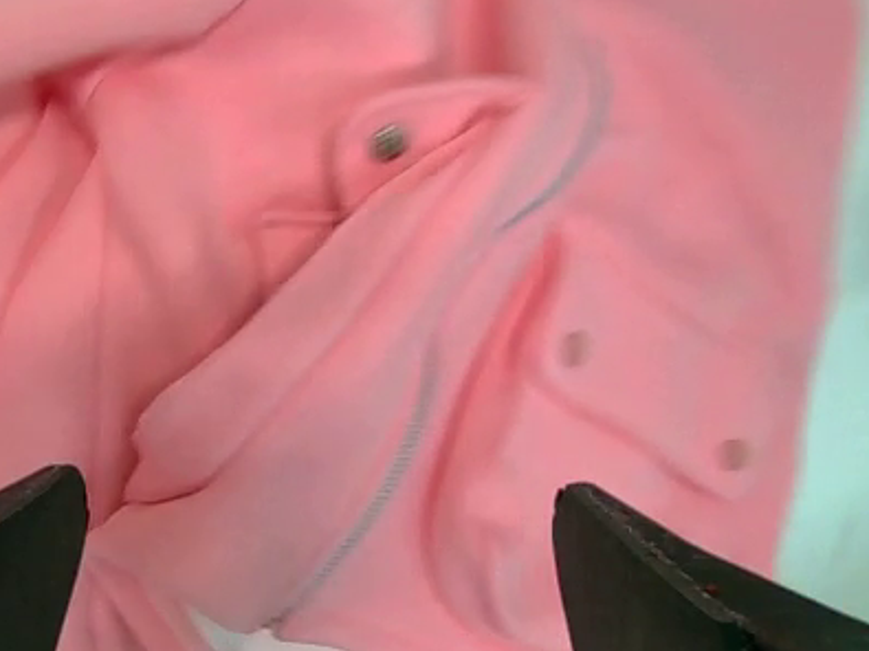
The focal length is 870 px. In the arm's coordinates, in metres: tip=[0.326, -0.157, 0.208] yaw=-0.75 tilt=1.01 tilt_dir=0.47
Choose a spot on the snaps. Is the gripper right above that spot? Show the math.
Snaps: pixel (392, 144)
Going straight down, the gripper lands at: (100, 456)
Gap right in the picture ≈ 0.091 m
Gap up in the picture ≈ 0.112 m
Picture right, in the arm's axes = (cos(yaw), sin(yaw)) = (cos(-0.75), sin(-0.75)) = (0.732, -0.682)
Picture up, in the arm's axes = (-sin(yaw), cos(yaw)) = (0.682, 0.732)
Move = gap right * picture right + gap up * picture up = 0.091 * (0.732, -0.682) + 0.112 * (0.682, 0.732) = (0.143, 0.020) m
New position = tip + move = (0.326, -0.157) + (0.143, 0.020) = (0.469, -0.137) m
Distance to move = sqrt(0.143^2 + 0.020^2) = 0.144 m
Lined up (within 0.02 m)? 0.144 >= 0.02, so no
